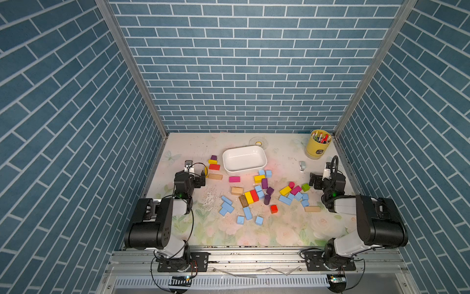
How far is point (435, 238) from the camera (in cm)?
62.8
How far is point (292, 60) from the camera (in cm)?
89.2
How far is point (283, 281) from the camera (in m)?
0.715
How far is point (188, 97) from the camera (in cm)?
105.0
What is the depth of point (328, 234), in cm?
83.2
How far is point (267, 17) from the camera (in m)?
0.748
